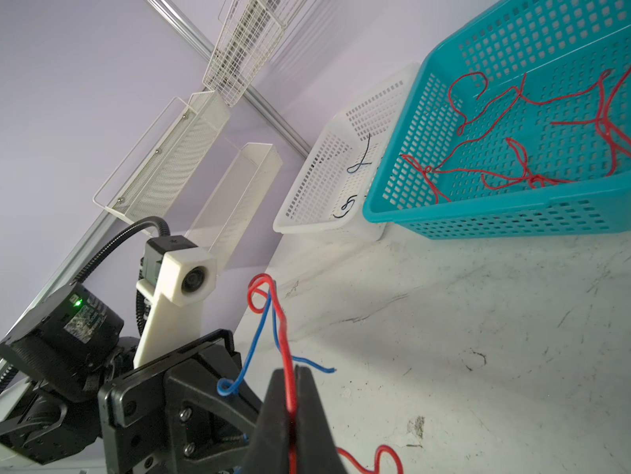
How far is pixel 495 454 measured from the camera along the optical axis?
24.6 centimetres

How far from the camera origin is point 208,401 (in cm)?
15.8

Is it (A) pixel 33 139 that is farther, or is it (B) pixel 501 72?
(A) pixel 33 139

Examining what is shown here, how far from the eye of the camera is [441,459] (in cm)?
26.8

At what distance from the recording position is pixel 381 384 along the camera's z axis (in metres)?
0.344

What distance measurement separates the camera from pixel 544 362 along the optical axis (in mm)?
257

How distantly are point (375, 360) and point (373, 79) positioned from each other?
1.776ft

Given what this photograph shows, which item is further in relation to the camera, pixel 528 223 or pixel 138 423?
pixel 528 223

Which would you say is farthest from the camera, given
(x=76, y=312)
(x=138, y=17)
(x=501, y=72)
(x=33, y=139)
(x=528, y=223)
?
(x=138, y=17)

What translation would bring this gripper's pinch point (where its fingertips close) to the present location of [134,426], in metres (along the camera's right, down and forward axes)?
(-0.104, 0.064, 0.065)

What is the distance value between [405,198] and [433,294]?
0.431 ft

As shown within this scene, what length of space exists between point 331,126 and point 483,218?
481 millimetres

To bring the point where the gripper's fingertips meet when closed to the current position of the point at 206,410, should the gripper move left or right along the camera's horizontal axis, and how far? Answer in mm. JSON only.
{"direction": "left", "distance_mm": 63}

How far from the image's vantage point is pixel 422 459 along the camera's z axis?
0.277 m

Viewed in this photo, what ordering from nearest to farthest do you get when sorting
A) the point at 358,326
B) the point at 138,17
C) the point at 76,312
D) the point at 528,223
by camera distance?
the point at 76,312, the point at 528,223, the point at 358,326, the point at 138,17

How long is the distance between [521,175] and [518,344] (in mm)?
195

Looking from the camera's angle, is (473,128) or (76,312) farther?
(473,128)

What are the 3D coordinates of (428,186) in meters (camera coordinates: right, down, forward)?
(0.173, -0.074, 0.430)

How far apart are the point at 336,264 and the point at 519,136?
330mm

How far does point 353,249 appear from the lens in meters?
0.520

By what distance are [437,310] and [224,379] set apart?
0.271 metres

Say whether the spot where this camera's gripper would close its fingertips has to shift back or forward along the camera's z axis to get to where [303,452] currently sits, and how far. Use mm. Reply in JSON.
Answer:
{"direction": "back", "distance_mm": 33}

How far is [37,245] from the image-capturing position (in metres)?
0.495

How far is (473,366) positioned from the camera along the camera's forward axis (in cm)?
28.9

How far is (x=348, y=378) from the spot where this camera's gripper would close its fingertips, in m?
0.321

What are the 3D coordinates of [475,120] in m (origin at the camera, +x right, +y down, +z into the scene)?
(0.262, -0.182, 0.466)

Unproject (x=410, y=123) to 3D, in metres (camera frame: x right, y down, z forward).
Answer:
(0.148, -0.168, 0.434)
